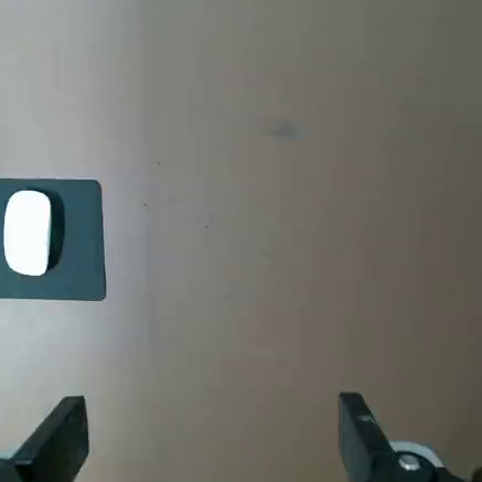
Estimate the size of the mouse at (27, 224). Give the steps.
True size ≈ 11.3 cm
Endpoints: (24, 274), (30, 190)
Apparent size = √((30 − 24)² + (274 − 190)²) = 84 px
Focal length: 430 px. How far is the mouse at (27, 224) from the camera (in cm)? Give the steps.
Depth = focal length × true size / apparent size = 430 × 11.3 / 84 = 57.8 cm
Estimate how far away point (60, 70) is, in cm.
54.0
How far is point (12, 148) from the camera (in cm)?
55.8
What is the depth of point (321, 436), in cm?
59.5
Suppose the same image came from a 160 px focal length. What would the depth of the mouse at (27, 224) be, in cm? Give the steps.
Depth = focal length × true size / apparent size = 160 × 11.3 / 84 = 21.5 cm
